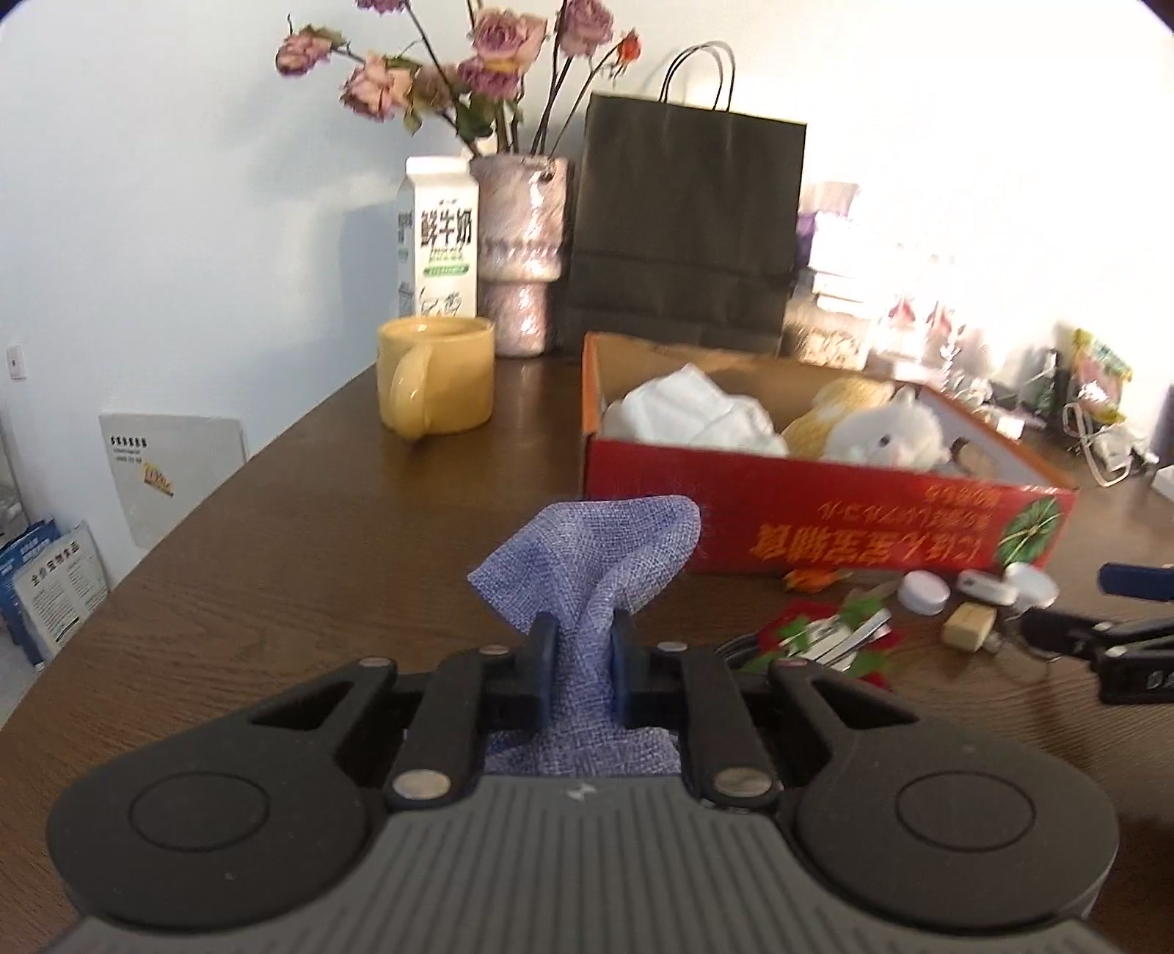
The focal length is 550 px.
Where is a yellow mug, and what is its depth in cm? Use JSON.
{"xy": [434, 386], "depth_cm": 38.8}
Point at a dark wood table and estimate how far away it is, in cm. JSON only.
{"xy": [293, 557], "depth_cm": 26.1}
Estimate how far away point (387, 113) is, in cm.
41.8
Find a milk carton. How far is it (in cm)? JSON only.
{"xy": [439, 243], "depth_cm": 52.1}
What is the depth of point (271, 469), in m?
0.344
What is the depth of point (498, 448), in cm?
39.7
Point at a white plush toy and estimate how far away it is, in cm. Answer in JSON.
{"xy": [891, 436], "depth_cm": 28.5}
